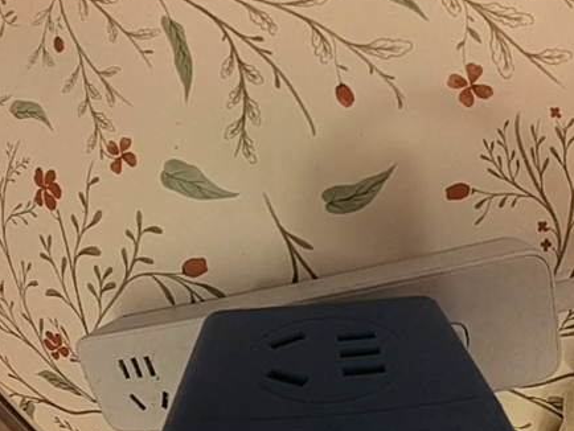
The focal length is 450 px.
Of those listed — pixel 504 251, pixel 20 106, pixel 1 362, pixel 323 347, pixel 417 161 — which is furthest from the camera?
pixel 1 362

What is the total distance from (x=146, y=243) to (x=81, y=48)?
0.09 meters

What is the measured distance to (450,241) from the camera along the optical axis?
0.476ft

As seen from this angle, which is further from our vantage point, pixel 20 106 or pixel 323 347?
pixel 20 106

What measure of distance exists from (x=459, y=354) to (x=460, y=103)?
90 mm

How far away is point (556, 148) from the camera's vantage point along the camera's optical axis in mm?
131

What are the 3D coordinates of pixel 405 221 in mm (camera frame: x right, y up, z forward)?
(40, -2, 148)

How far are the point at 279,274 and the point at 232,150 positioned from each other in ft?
0.16

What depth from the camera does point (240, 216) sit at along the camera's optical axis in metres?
0.16

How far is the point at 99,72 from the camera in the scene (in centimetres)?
17.1

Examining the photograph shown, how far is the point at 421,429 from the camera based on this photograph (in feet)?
0.20

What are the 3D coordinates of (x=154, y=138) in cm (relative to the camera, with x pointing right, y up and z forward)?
(-5.1, 3.0, 16.8)

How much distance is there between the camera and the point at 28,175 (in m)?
0.19

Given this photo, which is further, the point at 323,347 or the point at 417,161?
the point at 417,161

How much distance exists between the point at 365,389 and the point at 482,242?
0.09 m

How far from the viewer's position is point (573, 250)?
13.3 cm

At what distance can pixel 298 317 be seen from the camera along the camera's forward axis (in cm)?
10.0

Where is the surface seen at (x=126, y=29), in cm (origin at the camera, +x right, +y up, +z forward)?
(-6.6, 7.5, 16.5)

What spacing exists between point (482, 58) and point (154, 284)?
14.9 centimetres

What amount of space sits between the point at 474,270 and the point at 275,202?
0.07 meters

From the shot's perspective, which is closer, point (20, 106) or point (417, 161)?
point (417, 161)

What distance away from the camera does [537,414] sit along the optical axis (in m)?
0.14

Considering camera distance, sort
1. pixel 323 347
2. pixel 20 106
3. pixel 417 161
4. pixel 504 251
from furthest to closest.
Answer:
pixel 20 106 > pixel 417 161 > pixel 504 251 > pixel 323 347
